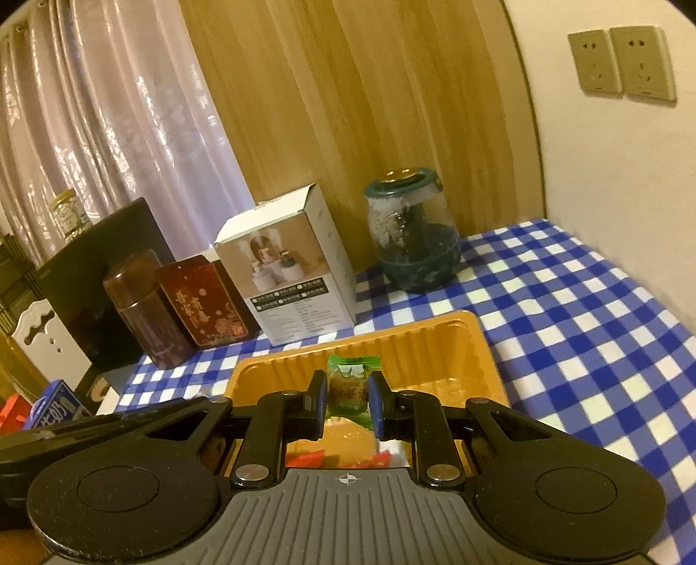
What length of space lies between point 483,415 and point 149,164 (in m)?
1.60

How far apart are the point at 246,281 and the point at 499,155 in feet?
1.51

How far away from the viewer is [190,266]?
17.35 inches

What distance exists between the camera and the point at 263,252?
398mm

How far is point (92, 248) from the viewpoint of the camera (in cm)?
59.0

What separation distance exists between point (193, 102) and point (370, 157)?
1.12 meters

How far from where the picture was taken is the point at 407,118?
0.45m

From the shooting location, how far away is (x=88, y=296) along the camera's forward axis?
2.151 feet

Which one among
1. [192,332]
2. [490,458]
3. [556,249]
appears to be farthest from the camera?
[192,332]

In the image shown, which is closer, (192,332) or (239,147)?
(239,147)

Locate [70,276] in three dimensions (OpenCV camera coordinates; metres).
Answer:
(-0.724, -0.063, 0.618)

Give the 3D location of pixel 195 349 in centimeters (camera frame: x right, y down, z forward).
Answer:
(-27.4, 8.8, 53.9)

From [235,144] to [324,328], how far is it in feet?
1.05

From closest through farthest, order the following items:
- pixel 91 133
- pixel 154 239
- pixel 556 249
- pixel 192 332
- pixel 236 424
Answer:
pixel 236 424
pixel 556 249
pixel 192 332
pixel 154 239
pixel 91 133

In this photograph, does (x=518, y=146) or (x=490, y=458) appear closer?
(x=490, y=458)

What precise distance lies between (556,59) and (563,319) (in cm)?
38.5

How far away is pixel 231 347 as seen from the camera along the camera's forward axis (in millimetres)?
518

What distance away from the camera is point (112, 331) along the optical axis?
2.359 ft

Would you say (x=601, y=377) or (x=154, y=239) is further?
(x=154, y=239)

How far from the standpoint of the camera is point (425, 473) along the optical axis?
0.187 ft

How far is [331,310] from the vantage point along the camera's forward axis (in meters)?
0.45

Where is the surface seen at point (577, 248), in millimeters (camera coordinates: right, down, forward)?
(370, -85, 426)

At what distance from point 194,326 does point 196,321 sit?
0.037ft
